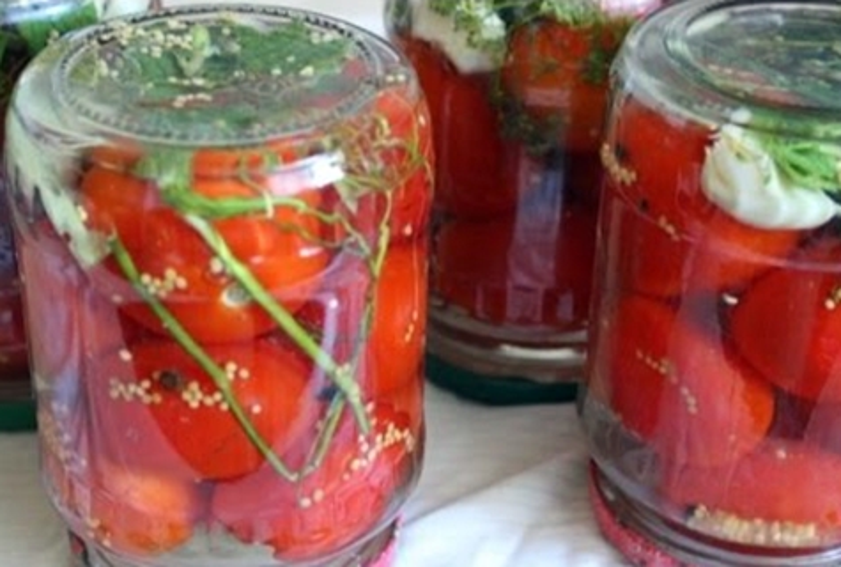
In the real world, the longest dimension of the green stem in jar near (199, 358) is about 7.0 cm.
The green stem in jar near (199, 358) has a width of 0.3 cm.
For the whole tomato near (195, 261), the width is 5.4 cm.
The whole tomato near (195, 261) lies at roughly 55.4 cm from the camera.
